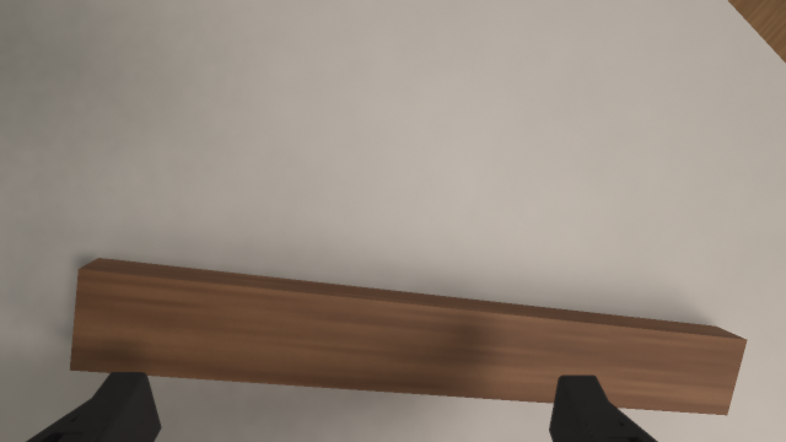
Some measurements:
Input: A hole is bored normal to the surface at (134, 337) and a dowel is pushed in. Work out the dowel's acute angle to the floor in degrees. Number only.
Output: 90
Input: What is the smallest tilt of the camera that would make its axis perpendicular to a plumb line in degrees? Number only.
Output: 76
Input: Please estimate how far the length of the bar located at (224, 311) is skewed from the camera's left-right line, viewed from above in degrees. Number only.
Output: 9
